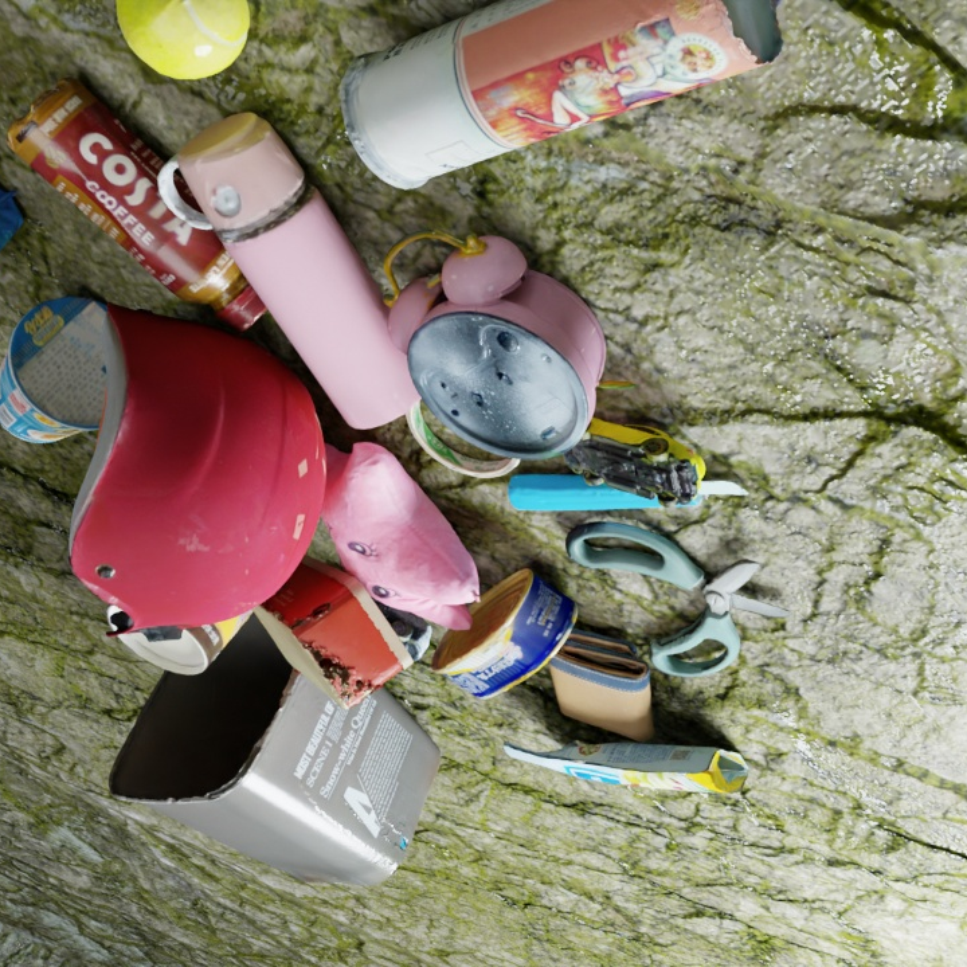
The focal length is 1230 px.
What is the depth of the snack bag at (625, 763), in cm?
105.1
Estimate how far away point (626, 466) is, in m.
0.782
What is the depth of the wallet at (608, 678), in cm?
100.3
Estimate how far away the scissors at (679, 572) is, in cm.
90.3
